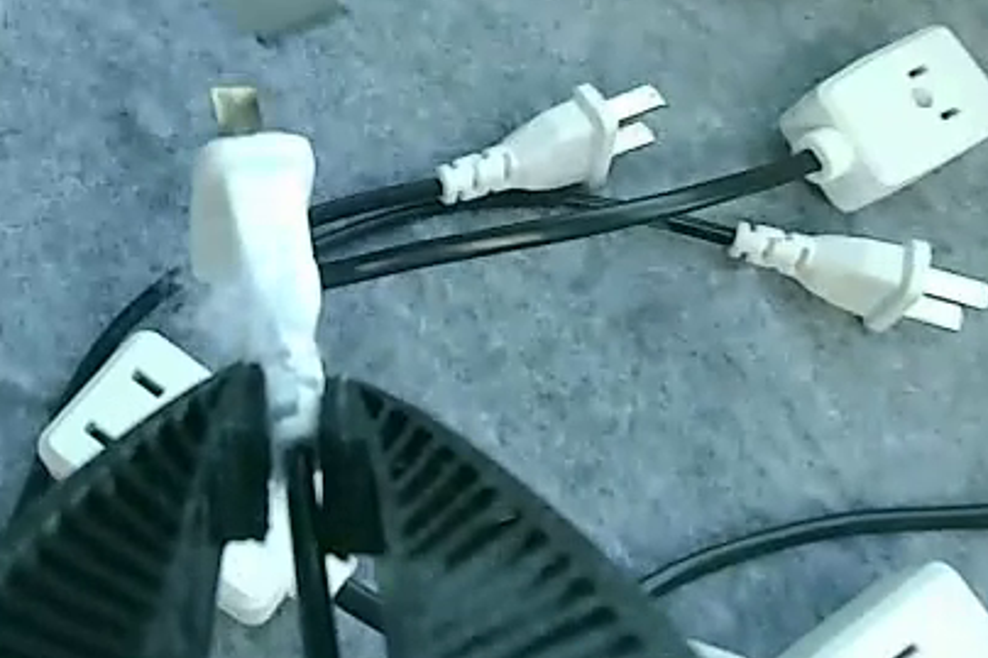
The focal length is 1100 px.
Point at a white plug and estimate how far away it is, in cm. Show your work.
Position in the image: (910, 106)
Edges: (859, 59), (927, 172)
Size in pixels = √((927 - 859)² + (172 - 59)²) = 132 px
True size ≈ 2.9 cm
Distance = focal length × true size / size in pixels = 1100 × 2.9 / 132 = 24.2 cm
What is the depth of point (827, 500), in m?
0.226
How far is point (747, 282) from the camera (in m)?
0.245
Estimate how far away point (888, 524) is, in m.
0.224
